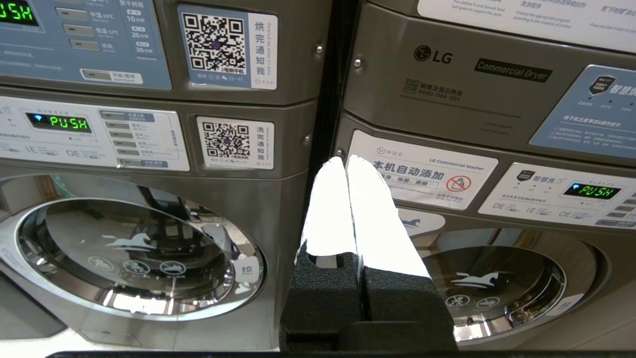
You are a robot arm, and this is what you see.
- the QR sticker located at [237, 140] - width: 100 mm
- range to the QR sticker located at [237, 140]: 450 mm
